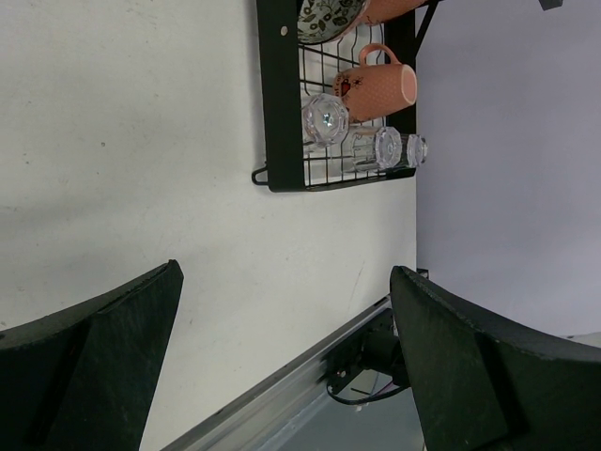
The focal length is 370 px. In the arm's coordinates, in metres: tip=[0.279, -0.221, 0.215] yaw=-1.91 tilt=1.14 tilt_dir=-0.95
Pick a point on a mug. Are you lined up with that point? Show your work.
Mug: at (374, 91)
Going straight down, the gripper lands at: (83, 241)
Error right in the image: about 0.281 m
Error up in the image: about 0.166 m
Image right, in the arm's axes = (cos(yaw), sin(yaw)) = (cos(-1.91), sin(-1.91)) = (-0.333, -0.943)
Image up, in the arm's axes = (-sin(yaw), cos(yaw)) = (0.943, -0.333)
Move = error right * image right + error up * image up = 0.281 * (-0.333, -0.943) + 0.166 * (0.943, -0.333) = (0.063, -0.320) m
New position = tip + move = (0.279, -0.221) + (0.063, -0.320) = (0.342, -0.541) m
Distance to move = sqrt(0.063^2 + (-0.320)^2) = 0.326 m
Lined up (within 0.02 m)? 0.326 >= 0.02, so no
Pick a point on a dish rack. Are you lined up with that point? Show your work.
Dish rack: at (293, 66)
Going straight down, the gripper lands at: (83, 241)
Error right in the image: about 0.153 m
Error up in the image: about 0.160 m
Image right, in the arm's axes = (cos(yaw), sin(yaw)) = (cos(-1.91), sin(-1.91)) = (-0.333, -0.943)
Image up, in the arm's axes = (-sin(yaw), cos(yaw)) = (0.943, -0.333)
Move = error right * image right + error up * image up = 0.153 * (-0.333, -0.943) + 0.160 * (0.943, -0.333) = (0.100, -0.198) m
New position = tip + move = (0.279, -0.221) + (0.100, -0.198) = (0.379, -0.419) m
Distance to move = sqrt(0.100^2 + (-0.198)^2) = 0.222 m
Lined up (within 0.02 m)? 0.222 >= 0.02, so no
